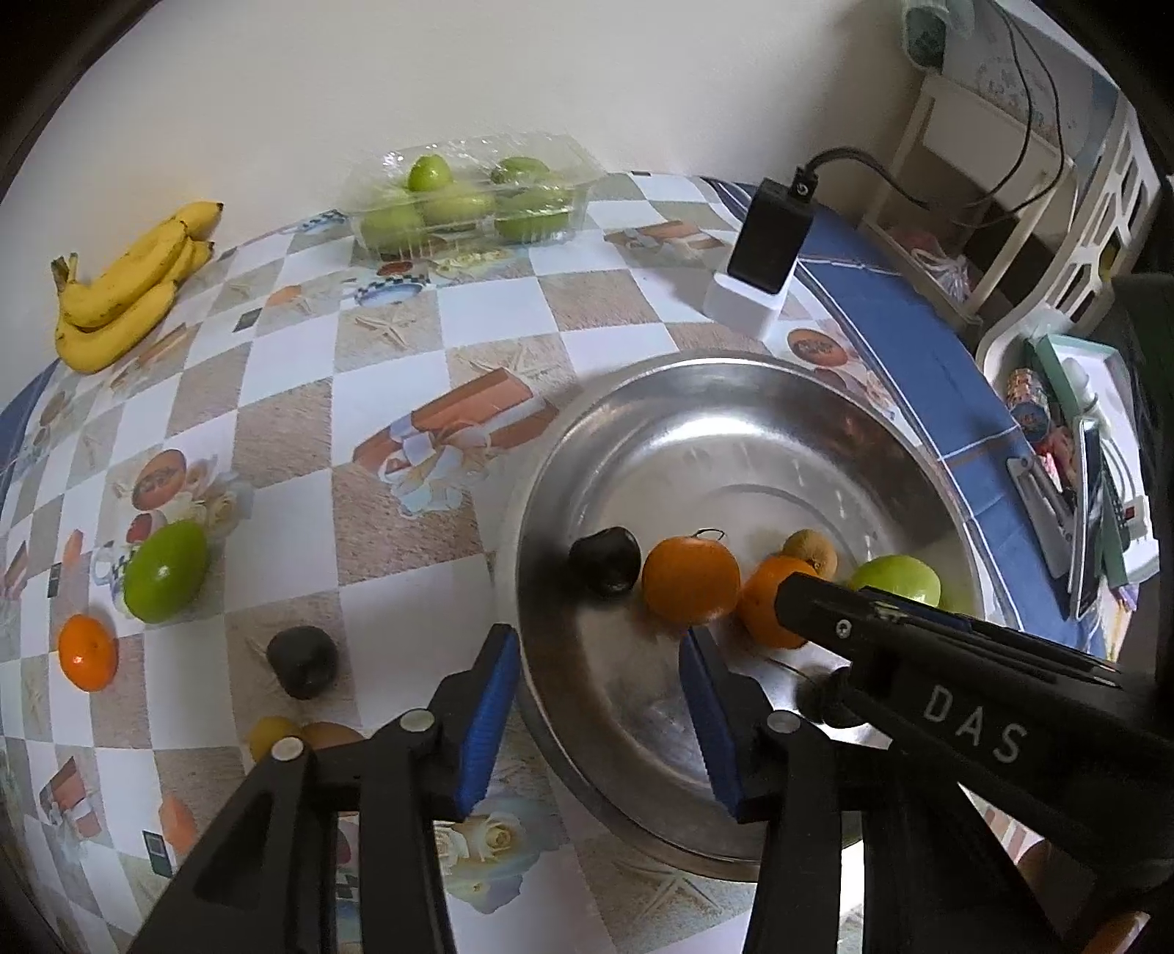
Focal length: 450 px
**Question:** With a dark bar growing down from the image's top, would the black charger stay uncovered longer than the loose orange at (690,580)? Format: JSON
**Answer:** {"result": "no"}

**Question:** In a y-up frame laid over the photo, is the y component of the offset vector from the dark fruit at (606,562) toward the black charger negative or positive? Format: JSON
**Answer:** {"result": "positive"}

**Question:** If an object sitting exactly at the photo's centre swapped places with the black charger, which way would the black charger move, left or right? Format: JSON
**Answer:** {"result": "left"}

